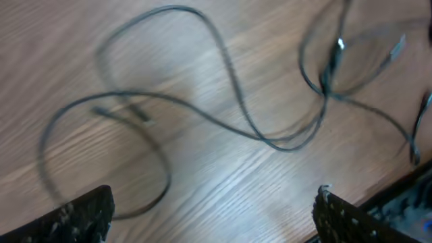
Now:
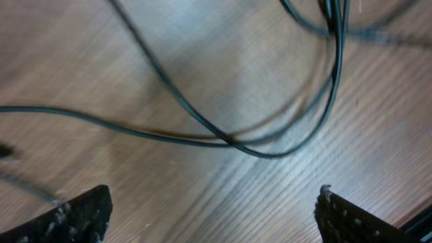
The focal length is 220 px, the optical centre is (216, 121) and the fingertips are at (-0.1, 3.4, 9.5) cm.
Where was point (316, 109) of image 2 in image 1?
[309, 130]
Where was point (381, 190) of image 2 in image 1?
[336, 187]
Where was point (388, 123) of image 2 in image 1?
[345, 145]
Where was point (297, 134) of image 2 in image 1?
[297, 141]
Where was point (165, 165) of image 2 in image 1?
[224, 145]
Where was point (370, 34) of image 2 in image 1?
[340, 97]
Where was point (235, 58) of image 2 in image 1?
[274, 95]
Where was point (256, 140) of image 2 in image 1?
[276, 140]
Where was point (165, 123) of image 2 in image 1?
[231, 121]
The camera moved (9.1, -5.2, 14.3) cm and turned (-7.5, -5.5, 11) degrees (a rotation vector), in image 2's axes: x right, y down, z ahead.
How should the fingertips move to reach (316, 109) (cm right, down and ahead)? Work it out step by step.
Same point in image 1: (309, 130)
Lens distortion: small
Corrected for the turn = (309, 130) rotated by (7.5, 5.5, -11) degrees = (333, 80)
Shift in y = 80 - 109 = -29 px
Pixels from centre = 80 - 121 = -41 px
Depth = (focal length * move down - pixels from centre * move ahead) / shift = (220 * (-5.2) - (-41) * 14.3) / (-29) = (-1144 - (-586.3)) / (-29) = -557.7 / (-29) = 19.2 cm
Right of the camera = (x - centre x) * depth / focal length = (316 - 216) * 19.2 / 220 = 8.7 cm
Down from the camera = (y - centre y) * depth / focal length = (109 - 121) * 19.2 / 220 = -1.0 cm
From the fingertips = (right, down, depth) - fingertips = (8.7, -1.0, 19.2) - (-0.1, 3.4, 9.5) = (8.8, -4.4, 9.7) cm
Between the fingers? no
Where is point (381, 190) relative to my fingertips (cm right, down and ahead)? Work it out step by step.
Same point in image 1: (336, 187)
Lens distortion: small
Corrected for the turn = (336, 187) rotated by (7.5, 5.5, -11) degrees = (370, 133)
Shift in y = 133 - 190 = -57 px
Pixels from centre = 133 - 121 = 12 px
Depth = (focal length * move down - pixels from centre * move ahead) / shift = (220 * (-5.2) - 12 * 14.3) / (-57) = (-1144 - 171.6) / (-57) = -1315.6 / (-57) = 23.1 cm
Right of the camera: about 17.5 cm
Down from the camera: about 7.2 cm
From the fingertips = (right, down, depth) - fingertips = (17.5, 7.2, 23.1) - (-0.1, 3.4, 9.5) = (17.6, 3.8, 13.6) cm
Between the fingers? no
